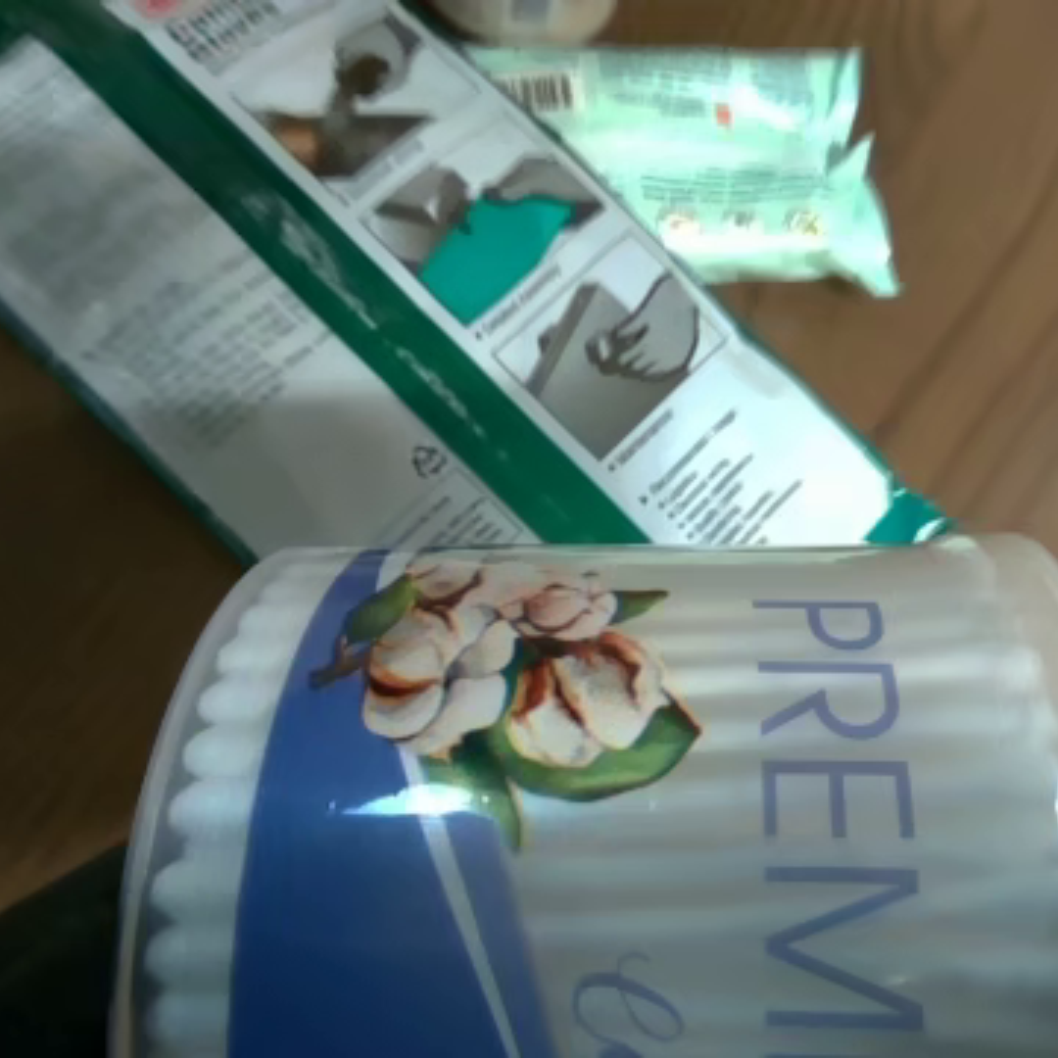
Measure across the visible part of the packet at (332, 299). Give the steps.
Physical size ≈ 13.1 cm
Edge pixels: (164, 474), (516, 111)
Size in pixels = √((516 − 164)² + (474 − 111)²) = 506 px
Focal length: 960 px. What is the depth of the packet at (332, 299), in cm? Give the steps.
Distance = focal length × physical size ÷ size in pixels = 960 × 13.1 ÷ 506 = 24.9 cm
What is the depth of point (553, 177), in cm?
25.2
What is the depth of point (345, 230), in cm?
24.0
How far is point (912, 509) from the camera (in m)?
0.261
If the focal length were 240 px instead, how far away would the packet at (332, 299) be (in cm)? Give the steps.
Distance = focal length × physical size ÷ size in pixels = 240 × 13.1 ÷ 506 = 6.2 cm
